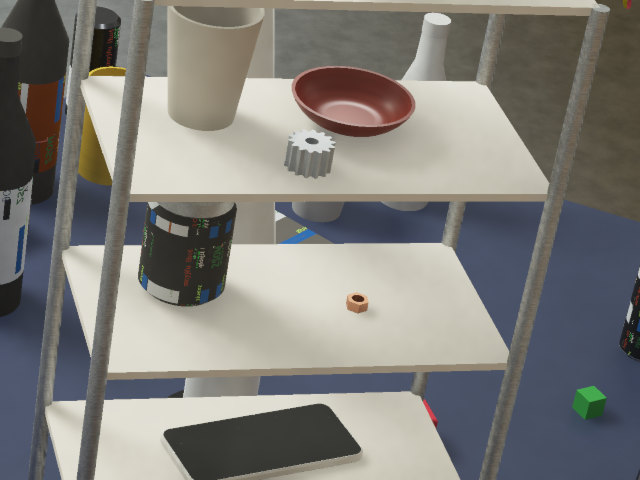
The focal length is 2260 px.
**Question:** depth from camera for the cup at (209, 62)
Round it.
**Answer:** 1.7 meters

**Question:** Identify the one closer to the camera: the gear at (309, 153) or point (266, 380).
**Answer:** the gear at (309, 153)

**Question:** which is deeper the jar at (186, 250) or point (3, 254)
**Answer:** point (3, 254)

**Question:** Measured from the camera, is point (14, 274) farther than the phone at (262, 445)?
**Answer:** yes

